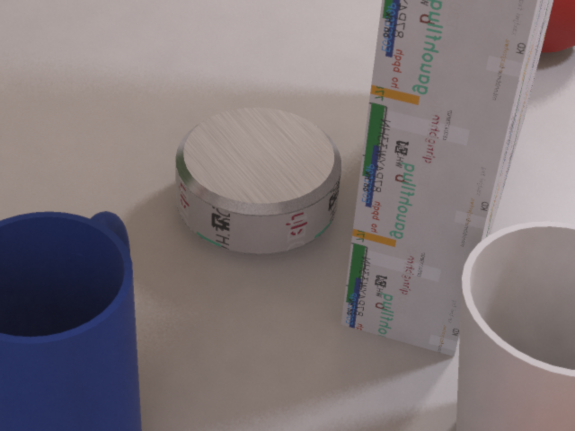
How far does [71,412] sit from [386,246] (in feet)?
0.531

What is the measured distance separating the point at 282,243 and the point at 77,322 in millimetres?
135

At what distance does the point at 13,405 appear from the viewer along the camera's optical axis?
1.315 feet

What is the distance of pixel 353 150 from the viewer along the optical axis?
63.7 centimetres

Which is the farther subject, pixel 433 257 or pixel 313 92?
pixel 313 92

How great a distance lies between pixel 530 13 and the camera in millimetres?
402

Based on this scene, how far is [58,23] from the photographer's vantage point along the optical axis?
0.716 m

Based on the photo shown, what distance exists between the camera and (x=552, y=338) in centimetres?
48.9

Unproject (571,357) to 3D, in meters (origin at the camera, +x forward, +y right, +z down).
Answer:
(0.489, 0.123, 0.062)

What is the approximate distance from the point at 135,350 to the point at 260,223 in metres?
0.141

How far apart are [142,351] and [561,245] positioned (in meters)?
0.195

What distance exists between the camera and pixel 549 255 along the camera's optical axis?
1.529 feet

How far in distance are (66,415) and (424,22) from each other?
194 millimetres

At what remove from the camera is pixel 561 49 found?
2.311 ft

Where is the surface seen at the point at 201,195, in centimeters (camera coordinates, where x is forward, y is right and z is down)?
(55.4, -4.2, -1.0)

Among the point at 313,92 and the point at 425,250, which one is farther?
the point at 313,92

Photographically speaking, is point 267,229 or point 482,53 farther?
point 267,229

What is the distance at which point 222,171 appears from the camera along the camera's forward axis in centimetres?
56.4

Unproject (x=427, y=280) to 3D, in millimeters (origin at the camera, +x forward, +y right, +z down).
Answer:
(502, 62, 29)

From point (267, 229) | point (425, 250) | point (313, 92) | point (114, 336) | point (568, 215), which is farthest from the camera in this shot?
point (313, 92)

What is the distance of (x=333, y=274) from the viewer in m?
0.564

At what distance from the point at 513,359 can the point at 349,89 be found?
1.000 ft

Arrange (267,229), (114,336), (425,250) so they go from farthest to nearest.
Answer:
1. (267,229)
2. (425,250)
3. (114,336)
